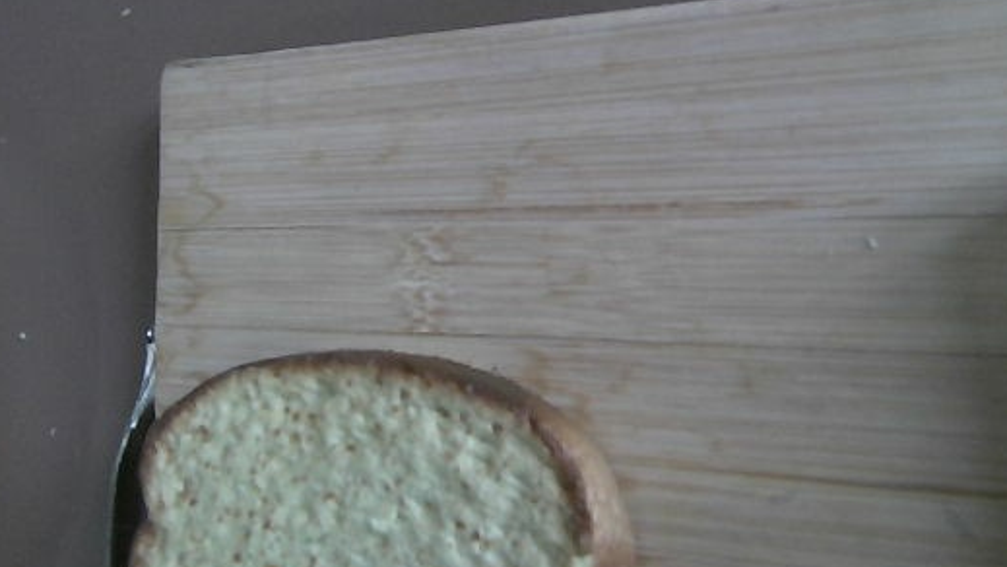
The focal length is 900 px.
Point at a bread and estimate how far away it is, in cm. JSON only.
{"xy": [383, 534], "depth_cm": 15.8}
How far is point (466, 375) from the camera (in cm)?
15.8
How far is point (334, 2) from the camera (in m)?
0.22
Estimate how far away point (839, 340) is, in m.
0.17
